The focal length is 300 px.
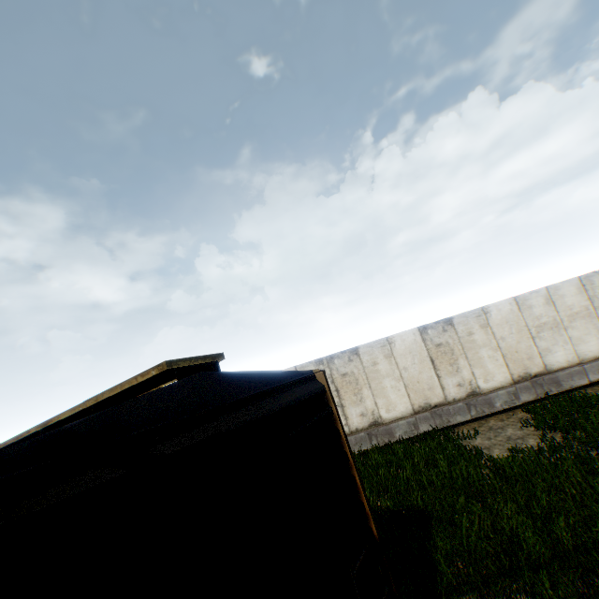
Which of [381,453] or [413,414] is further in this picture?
[413,414]

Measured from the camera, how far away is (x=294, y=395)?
295 cm

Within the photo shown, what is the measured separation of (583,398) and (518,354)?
2.12m

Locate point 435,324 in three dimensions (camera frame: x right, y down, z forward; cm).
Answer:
(513, 93, 1129)

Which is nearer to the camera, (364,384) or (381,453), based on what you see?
(381,453)

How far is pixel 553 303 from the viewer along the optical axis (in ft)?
36.2

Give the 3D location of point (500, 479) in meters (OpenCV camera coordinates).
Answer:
(4.53, 4.07, 6.76)

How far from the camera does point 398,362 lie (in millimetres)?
11227

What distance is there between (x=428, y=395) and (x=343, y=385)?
3073 mm

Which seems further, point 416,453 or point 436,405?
point 436,405

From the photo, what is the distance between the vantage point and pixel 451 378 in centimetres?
1099

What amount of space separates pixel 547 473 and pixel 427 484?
94.7 inches

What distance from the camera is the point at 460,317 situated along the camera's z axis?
11242 mm

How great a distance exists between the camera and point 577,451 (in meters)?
7.07

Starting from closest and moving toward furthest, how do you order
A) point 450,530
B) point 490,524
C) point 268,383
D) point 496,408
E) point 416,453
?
point 268,383 → point 490,524 → point 450,530 → point 416,453 → point 496,408

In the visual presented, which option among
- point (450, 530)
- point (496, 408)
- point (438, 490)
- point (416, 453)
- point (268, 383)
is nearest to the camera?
point (268, 383)

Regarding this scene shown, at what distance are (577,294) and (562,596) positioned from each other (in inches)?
411

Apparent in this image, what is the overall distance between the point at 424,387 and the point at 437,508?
17.1 feet

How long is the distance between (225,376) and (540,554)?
5717 millimetres

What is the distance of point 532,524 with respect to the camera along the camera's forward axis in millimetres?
5199

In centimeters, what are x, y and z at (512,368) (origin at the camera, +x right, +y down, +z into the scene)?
(772, 249, 1086)

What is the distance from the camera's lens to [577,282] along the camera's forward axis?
11.0 metres

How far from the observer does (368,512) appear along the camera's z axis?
313cm
